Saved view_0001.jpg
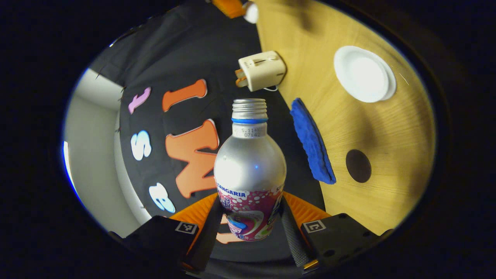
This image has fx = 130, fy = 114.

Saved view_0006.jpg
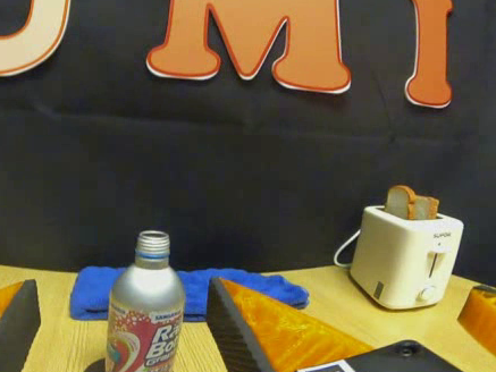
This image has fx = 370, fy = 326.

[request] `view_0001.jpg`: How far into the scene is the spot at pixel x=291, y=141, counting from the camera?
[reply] roughly 23.7 in
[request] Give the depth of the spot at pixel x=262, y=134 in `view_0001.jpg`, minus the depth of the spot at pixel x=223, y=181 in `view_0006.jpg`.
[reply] -23.3 in
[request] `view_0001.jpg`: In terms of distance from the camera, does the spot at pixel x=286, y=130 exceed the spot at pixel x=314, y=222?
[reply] yes
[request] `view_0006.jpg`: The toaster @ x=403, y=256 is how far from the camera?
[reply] roughly 23.0 in
